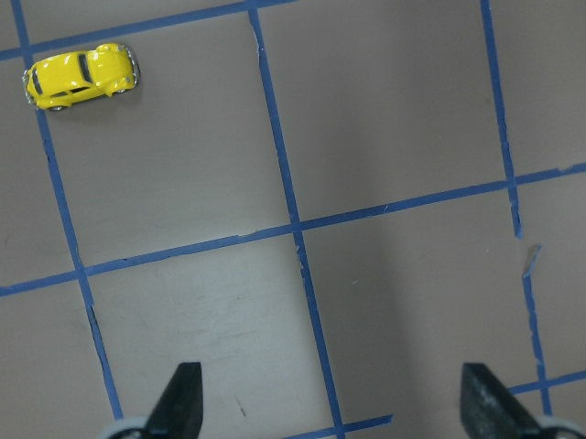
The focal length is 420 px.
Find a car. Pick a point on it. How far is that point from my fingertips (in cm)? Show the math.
Where the fingertips would meet: at (328, 372), depth ≈ 16.0 cm
Car: at (64, 80), depth ≈ 41.0 cm
Ahead = object depth - fingertip depth = 41.0 - 16.0 = 25.0 cm
Right of the fingertips ≈ -23.7 cm
Down from the fingertips ≈ -19.3 cm
Total distance = √(ahead² + right² + down²) = √(25.0² + (-23.7)² + (-19.3)²) = 39.5 cm
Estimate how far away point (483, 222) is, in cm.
47.0
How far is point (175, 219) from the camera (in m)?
0.46
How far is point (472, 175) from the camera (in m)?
0.46
